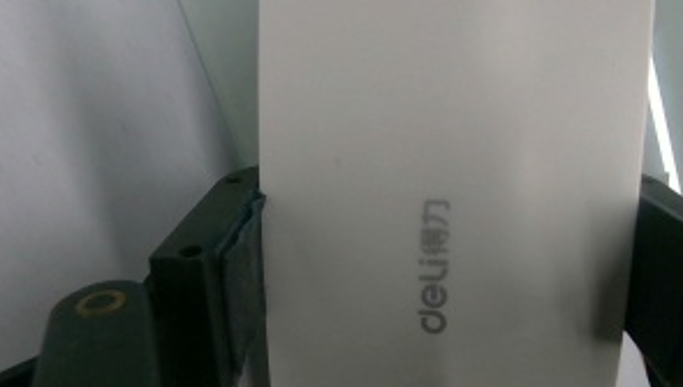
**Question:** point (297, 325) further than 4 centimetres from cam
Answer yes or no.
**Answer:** Yes.

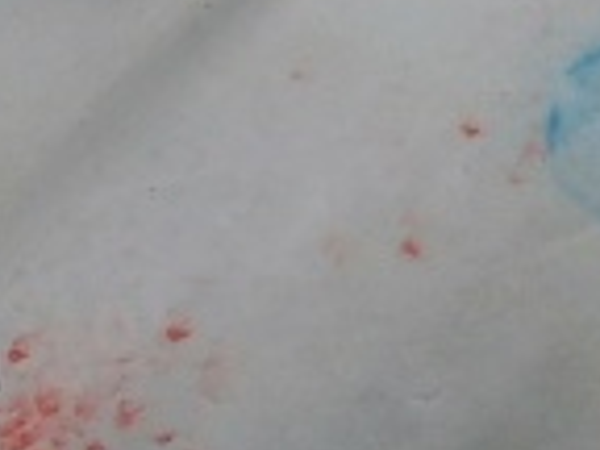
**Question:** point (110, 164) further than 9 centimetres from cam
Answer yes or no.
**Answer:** Yes.

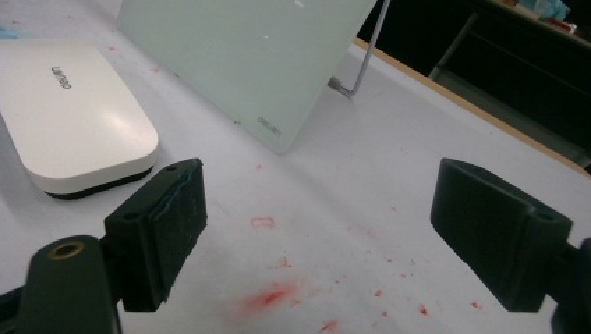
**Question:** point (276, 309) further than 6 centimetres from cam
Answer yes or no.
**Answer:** Yes.

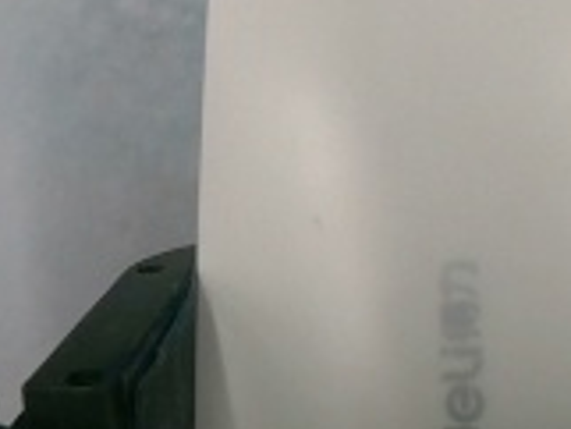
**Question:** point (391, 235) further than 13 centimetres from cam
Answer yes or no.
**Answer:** No.

